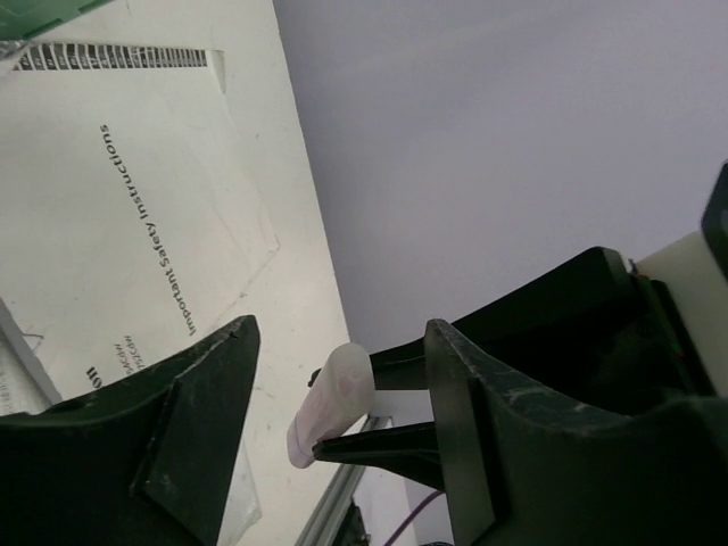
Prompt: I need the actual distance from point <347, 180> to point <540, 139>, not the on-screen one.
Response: Somewhere around 256 mm.

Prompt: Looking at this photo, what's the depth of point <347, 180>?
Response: Approximately 627 mm.

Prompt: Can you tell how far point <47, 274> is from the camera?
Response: Roughly 197 mm from the viewpoint.

